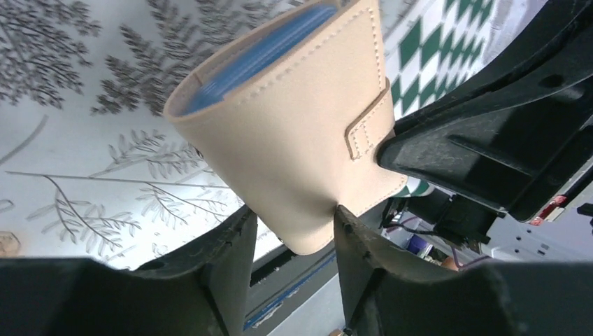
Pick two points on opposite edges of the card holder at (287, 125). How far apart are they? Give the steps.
Physical span ≈ 7.8 cm
Opposite edges: (226, 182), (383, 66)
Apparent span = sqrt((383 - 226)^2 + (182 - 66)^2) = 195 px
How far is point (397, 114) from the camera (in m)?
0.335
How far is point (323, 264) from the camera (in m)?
0.391
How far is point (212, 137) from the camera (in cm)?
9.7
